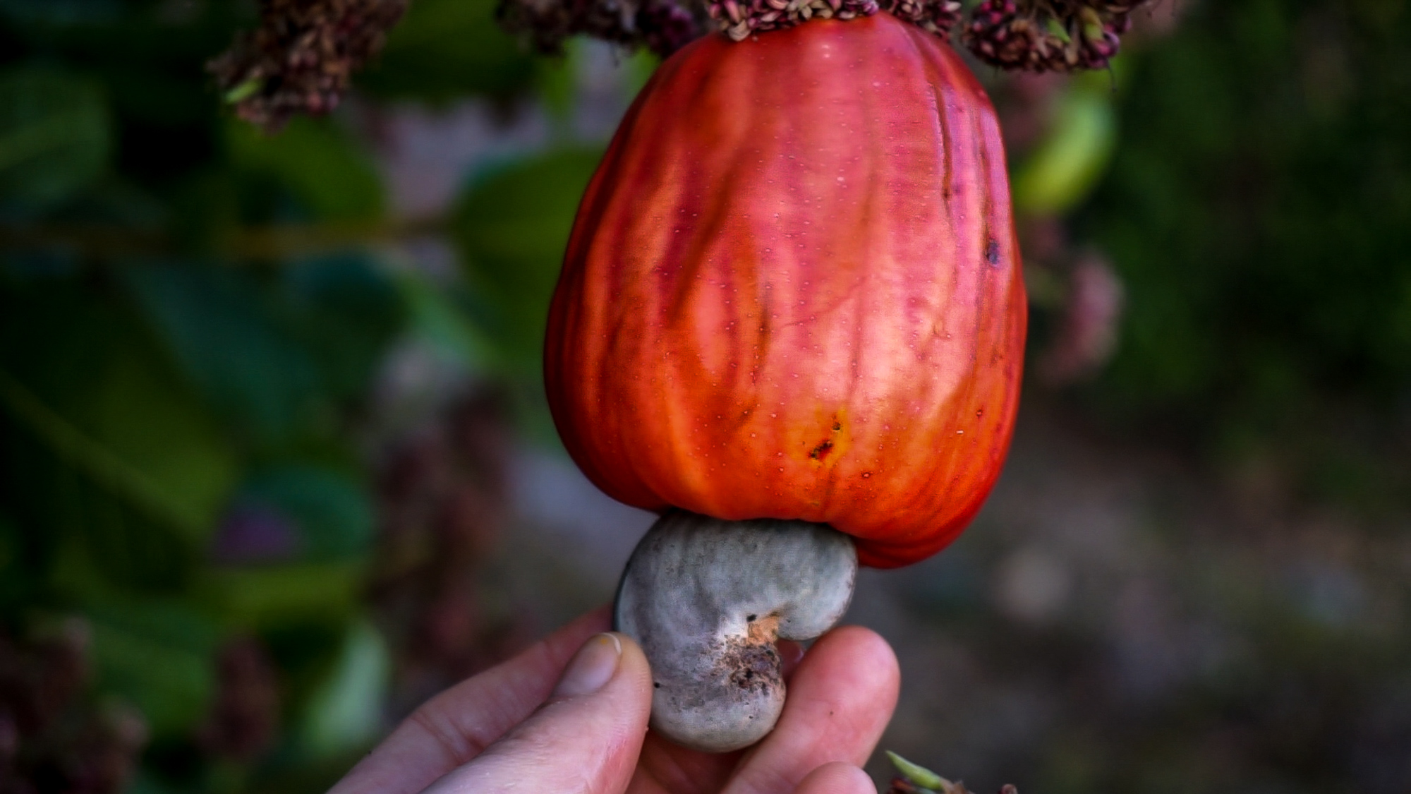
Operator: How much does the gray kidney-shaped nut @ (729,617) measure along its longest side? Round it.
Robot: 3 cm
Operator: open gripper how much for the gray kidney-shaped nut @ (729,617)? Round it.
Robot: 2 cm
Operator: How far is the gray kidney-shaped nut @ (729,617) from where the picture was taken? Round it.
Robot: 24 cm
